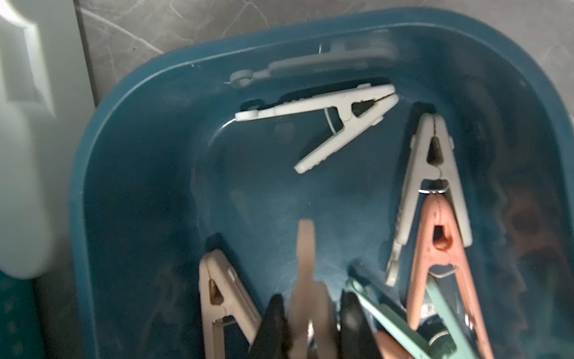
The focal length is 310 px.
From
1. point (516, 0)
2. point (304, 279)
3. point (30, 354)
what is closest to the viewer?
point (304, 279)

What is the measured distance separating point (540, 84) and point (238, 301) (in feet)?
0.487

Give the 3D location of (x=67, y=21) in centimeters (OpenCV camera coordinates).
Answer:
(-11.7, -7.9, 16.6)

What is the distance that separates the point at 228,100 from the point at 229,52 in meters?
0.058

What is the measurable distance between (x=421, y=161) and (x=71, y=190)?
0.452 feet

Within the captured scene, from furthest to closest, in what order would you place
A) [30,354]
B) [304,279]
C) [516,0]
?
[30,354], [516,0], [304,279]

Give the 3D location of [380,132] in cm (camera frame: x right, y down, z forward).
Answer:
(4.7, -2.2, 15.3)

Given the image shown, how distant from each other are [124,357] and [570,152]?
0.164 m

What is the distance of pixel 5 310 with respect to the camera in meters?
0.179

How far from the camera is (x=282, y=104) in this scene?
15.3 cm

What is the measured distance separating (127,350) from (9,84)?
4.61 inches

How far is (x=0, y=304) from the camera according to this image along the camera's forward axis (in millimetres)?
176

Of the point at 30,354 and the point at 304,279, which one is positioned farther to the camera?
the point at 30,354

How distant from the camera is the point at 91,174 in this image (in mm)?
114

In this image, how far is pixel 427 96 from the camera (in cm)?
14.4

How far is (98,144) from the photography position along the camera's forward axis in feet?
0.367

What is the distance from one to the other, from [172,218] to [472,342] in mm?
153

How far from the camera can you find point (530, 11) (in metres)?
0.135

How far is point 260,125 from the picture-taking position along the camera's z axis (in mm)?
162

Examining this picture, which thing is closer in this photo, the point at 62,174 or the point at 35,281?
the point at 62,174

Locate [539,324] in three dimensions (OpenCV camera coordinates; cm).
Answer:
(9.4, 4.9, 11.9)

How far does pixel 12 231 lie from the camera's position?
0.148 meters
